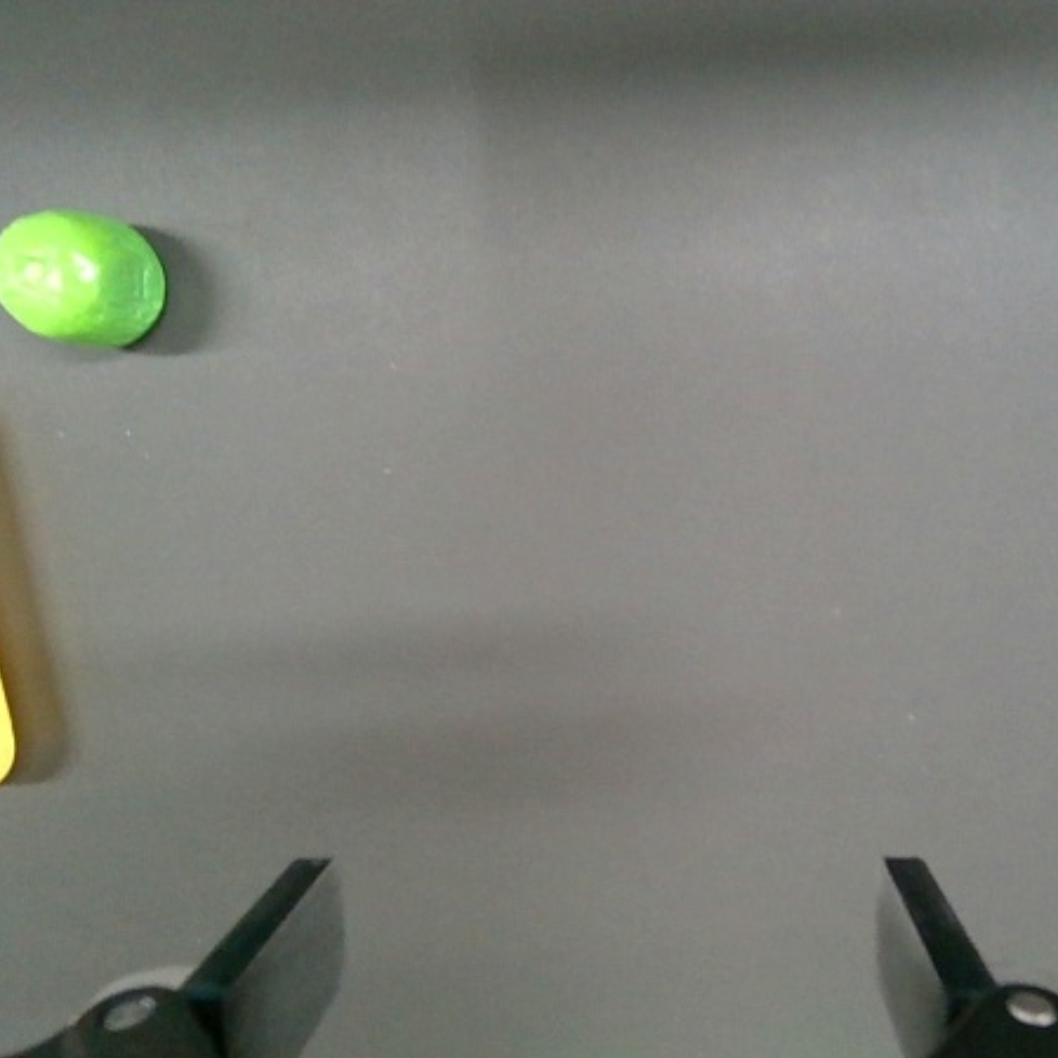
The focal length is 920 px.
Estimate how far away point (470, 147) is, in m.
0.518
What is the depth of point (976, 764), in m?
0.590
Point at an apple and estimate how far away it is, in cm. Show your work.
Position in the image: (78, 281)
Edges: (68, 343), (90, 212)
Span in the image = √((90 - 68)² + (343 - 212)²) = 133 px
True span ≈ 7.2 cm
Distance from the camera = focal length × true span / span in the image = 920 × 7.2 / 133 = 49.8 cm
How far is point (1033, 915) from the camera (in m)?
0.612
